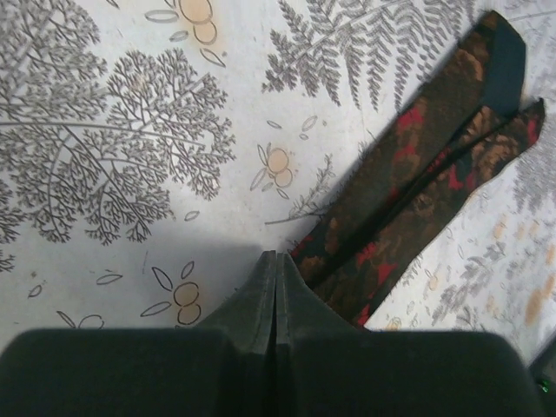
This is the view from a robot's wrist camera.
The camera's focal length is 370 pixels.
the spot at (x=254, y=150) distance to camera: 14 cm
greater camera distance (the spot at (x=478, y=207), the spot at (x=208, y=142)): the spot at (x=478, y=207)
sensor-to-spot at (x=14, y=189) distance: 10 cm
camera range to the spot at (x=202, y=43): 12 cm
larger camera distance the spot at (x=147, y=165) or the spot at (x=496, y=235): the spot at (x=496, y=235)
